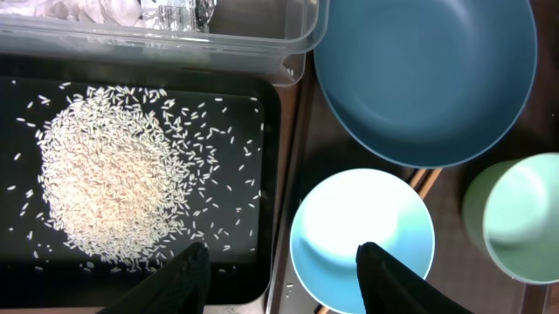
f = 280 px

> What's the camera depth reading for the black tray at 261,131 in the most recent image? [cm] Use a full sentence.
The z-distance from the camera to the black tray at 261,131 in the most recent image is 26.8 centimeters.
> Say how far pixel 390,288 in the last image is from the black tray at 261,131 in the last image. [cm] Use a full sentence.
The estimated distance from the black tray at 261,131 in the last image to pixel 390,288 in the last image is 21.2 centimeters.
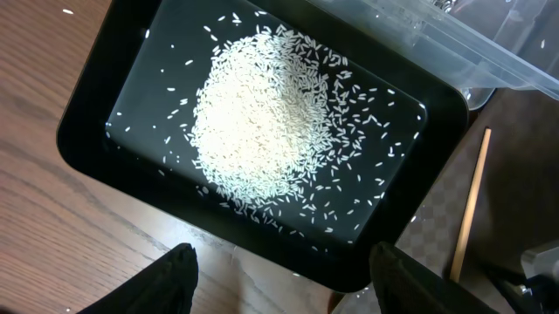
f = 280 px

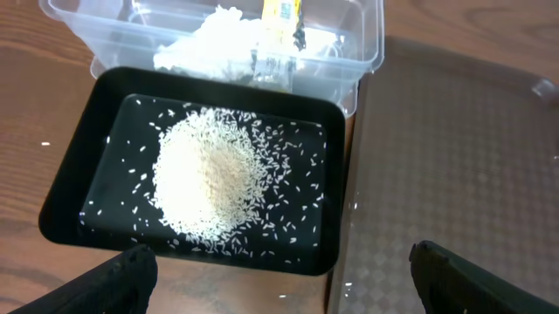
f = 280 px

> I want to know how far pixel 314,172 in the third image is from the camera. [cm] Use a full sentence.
Pixel 314,172 in the third image appears at a camera distance of 33.4 centimeters.
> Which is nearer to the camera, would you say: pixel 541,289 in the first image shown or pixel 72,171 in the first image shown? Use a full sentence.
Comparing how far pixel 541,289 in the first image shown and pixel 72,171 in the first image shown are from the camera, the nearer is pixel 72,171 in the first image shown.
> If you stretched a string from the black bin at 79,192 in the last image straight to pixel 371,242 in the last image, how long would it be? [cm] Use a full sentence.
As the crow flies, the black bin at 79,192 in the last image to pixel 371,242 in the last image is 31.3 centimeters.
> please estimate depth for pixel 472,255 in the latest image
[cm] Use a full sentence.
By my estimate, pixel 472,255 in the latest image is 32.2 centimeters from the camera.
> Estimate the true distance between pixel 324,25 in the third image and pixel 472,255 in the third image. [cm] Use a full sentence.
As the crow flies, pixel 324,25 in the third image to pixel 472,255 in the third image is 34.5 centimeters.
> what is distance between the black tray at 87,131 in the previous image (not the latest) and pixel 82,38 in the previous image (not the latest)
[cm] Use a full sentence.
Going straight from the black tray at 87,131 in the previous image (not the latest) to pixel 82,38 in the previous image (not the latest) covers 7.9 centimeters.
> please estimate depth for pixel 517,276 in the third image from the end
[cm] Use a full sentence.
Along the camera's viewing axis, pixel 517,276 in the third image from the end is 27.9 centimeters out.
